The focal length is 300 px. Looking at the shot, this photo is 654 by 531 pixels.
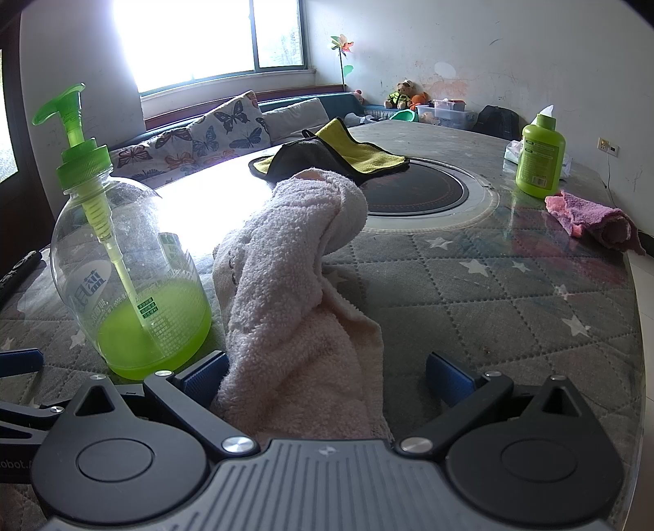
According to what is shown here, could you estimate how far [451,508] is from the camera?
0.04 meters

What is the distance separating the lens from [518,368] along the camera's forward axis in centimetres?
14.2

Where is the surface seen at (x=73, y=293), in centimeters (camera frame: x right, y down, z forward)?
(-12.3, 0.5, 11.0)

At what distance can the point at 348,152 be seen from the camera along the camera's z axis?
0.50 m

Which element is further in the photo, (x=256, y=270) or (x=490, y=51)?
(x=490, y=51)

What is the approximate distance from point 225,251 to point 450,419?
164 millimetres

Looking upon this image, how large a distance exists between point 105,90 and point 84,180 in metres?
1.93

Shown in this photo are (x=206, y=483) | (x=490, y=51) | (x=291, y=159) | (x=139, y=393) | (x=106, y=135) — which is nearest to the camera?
(x=206, y=483)

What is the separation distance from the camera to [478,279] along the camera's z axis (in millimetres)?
207

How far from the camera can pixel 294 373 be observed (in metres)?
0.12

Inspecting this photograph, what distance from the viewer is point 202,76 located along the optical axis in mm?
2133

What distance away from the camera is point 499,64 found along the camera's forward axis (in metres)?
1.52

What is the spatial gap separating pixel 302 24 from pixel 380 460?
376.8 centimetres

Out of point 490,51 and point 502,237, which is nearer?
point 502,237

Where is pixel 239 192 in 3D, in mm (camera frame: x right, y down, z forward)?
(-119, -123, 389)

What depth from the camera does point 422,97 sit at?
2138mm

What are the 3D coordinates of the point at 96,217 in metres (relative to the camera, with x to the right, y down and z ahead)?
(-0.108, -0.031, 0.110)

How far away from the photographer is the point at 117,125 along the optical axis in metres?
1.32

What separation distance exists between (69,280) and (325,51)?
3.40 meters

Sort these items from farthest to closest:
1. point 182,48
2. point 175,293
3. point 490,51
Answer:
1. point 182,48
2. point 490,51
3. point 175,293

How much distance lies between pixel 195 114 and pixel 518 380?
241.0 cm

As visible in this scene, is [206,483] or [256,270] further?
[256,270]

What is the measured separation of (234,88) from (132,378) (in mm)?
2931
